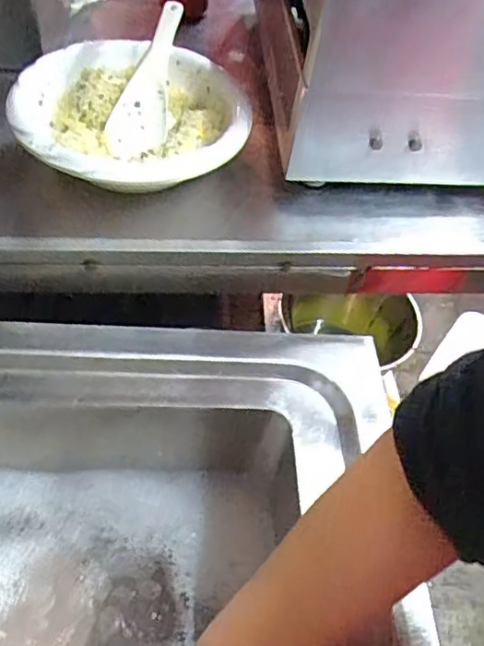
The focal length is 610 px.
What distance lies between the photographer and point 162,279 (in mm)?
582

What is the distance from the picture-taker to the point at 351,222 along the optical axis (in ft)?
2.184

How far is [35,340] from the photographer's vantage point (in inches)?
21.68

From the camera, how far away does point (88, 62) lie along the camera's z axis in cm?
66.3

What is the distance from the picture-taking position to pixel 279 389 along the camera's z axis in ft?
1.837

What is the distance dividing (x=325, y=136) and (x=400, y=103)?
7.5 centimetres

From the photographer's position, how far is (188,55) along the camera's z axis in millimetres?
682

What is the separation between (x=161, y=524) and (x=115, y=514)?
50mm

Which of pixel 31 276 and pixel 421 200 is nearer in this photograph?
pixel 31 276

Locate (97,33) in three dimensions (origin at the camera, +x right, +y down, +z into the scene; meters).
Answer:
(-0.197, -0.390, 0.831)

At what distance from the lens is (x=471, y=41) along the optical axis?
0.545 m

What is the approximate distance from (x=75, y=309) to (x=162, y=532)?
0.804ft

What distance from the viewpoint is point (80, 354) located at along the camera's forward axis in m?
0.553

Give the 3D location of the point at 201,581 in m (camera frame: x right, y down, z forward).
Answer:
(-0.041, 0.257, 0.589)

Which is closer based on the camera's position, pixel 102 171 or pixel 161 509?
pixel 102 171

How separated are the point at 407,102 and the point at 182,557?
1.621ft

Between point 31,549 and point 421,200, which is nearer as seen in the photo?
point 31,549

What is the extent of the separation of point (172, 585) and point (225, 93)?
1.692 ft

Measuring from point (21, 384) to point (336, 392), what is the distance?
285mm

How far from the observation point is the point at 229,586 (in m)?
0.588

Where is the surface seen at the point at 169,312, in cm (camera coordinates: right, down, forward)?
(-7.4, -1.0, 61.0)
